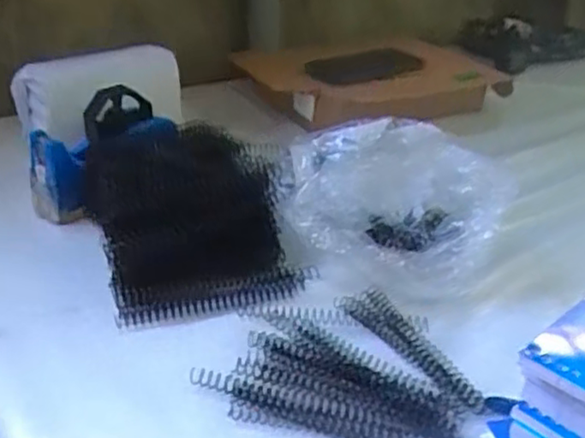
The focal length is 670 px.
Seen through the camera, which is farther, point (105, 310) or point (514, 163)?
point (514, 163)

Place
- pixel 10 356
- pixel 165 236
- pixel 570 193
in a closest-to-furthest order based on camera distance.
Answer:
1. pixel 10 356
2. pixel 165 236
3. pixel 570 193

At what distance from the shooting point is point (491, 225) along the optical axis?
0.57 m

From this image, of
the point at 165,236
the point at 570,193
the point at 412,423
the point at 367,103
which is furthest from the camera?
the point at 367,103

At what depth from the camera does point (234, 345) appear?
513mm

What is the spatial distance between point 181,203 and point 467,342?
28.1 cm

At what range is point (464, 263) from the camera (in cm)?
58.2

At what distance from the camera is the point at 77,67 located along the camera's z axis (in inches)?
31.09

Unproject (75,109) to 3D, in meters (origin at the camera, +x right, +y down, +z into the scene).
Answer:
(-0.240, -0.121, 0.734)

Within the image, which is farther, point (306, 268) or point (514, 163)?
point (514, 163)

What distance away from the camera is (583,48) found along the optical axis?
1.25 m

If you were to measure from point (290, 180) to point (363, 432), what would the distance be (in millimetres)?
258

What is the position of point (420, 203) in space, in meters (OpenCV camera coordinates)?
(0.122, -0.015, 0.635)

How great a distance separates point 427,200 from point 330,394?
0.24 meters

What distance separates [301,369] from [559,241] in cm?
37.1

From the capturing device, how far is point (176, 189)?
0.62m

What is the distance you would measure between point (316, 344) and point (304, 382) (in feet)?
0.13

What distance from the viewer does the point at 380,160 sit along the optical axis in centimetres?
60.8

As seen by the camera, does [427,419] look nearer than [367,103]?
Yes

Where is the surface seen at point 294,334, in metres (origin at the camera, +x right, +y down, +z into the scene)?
(0.001, 0.092, 0.529)

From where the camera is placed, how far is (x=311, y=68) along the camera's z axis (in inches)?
38.75

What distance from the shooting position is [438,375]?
19.28 inches

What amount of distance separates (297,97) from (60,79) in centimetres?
30.5
